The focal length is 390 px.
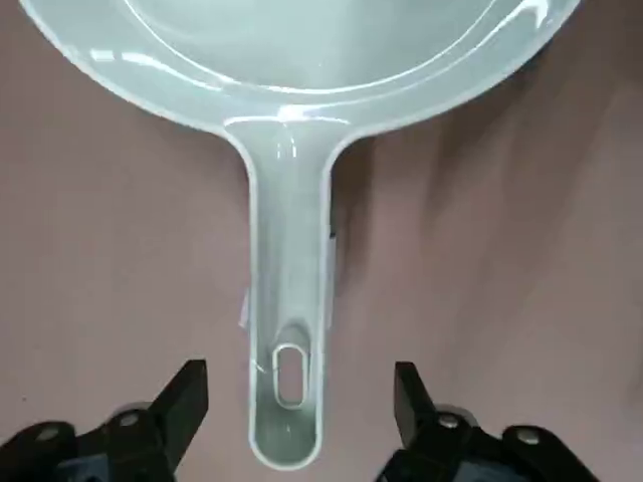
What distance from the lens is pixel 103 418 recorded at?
28.3 centimetres

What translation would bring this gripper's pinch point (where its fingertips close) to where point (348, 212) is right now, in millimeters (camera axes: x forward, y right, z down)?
(57, 22, -69)

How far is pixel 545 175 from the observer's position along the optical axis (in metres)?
0.20

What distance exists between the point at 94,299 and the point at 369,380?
182 mm

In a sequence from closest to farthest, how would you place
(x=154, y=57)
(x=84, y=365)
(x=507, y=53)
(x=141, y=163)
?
(x=507, y=53)
(x=154, y=57)
(x=141, y=163)
(x=84, y=365)

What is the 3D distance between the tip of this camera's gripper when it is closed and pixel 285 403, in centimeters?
2.3

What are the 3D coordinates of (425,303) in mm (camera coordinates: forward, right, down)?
(232, 61, 34)

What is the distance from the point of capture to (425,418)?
0.10 meters

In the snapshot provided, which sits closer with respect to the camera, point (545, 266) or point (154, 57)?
point (154, 57)

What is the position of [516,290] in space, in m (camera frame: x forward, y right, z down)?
(0.226, 0.113, 0.026)

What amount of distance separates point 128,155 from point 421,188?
15.7 centimetres

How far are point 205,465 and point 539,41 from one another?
332 mm

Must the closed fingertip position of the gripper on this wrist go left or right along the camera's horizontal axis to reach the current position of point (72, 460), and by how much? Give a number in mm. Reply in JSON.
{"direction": "left", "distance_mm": 53}

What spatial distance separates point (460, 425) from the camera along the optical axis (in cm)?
9.8

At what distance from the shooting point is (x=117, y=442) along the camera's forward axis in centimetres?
9.1

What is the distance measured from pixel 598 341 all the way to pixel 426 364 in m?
0.10

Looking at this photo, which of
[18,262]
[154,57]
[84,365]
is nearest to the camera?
[154,57]

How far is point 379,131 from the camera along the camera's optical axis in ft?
0.45

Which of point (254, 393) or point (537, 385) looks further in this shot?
point (537, 385)

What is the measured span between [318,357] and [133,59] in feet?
0.47

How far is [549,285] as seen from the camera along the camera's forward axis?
224 millimetres

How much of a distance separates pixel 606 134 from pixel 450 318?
12.6 centimetres

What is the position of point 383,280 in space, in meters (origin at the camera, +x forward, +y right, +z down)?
(0.228, 0.035, 0.020)

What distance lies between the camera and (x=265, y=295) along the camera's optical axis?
0.513ft

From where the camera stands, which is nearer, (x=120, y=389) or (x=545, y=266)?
(x=545, y=266)

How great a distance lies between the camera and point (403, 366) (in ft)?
0.44

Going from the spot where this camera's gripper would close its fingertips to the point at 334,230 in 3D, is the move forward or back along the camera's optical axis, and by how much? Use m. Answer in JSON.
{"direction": "forward", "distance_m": 0.061}
